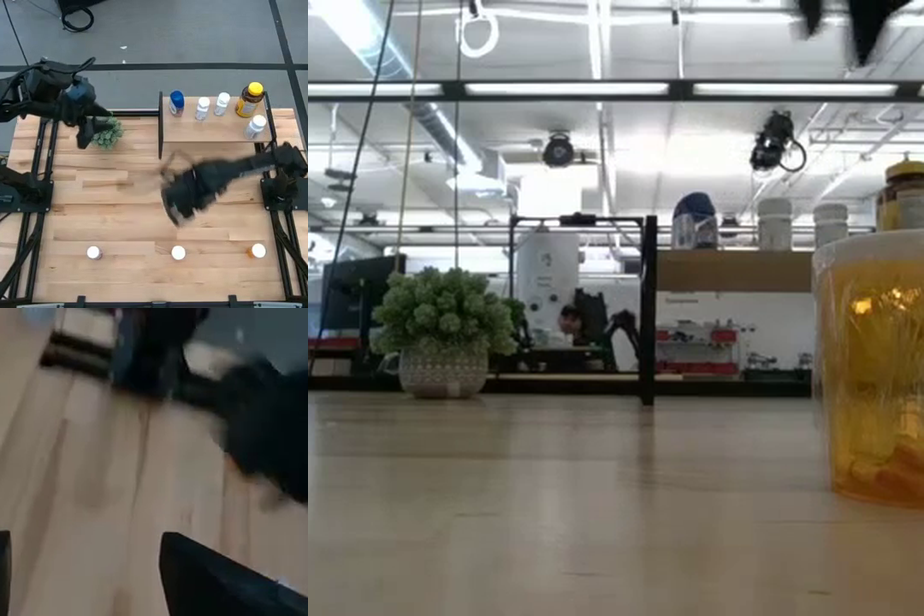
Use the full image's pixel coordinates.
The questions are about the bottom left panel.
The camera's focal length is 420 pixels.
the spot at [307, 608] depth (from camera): 3 inches.
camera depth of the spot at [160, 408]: 31 inches.
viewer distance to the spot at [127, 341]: 32 inches.
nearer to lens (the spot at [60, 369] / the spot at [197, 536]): The spot at [197, 536].
